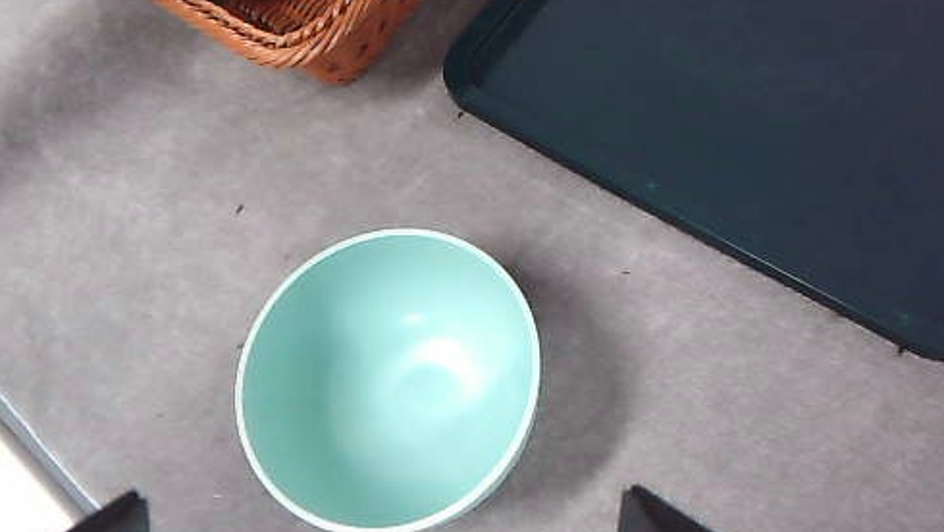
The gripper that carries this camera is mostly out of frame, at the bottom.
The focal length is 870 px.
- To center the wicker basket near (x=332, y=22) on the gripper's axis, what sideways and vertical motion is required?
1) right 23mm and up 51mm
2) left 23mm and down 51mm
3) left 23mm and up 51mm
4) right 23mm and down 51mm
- 3
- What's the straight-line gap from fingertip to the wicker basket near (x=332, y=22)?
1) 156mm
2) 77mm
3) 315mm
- 3
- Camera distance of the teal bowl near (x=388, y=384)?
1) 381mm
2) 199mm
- 1
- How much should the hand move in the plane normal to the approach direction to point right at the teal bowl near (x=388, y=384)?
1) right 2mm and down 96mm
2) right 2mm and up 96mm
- 1
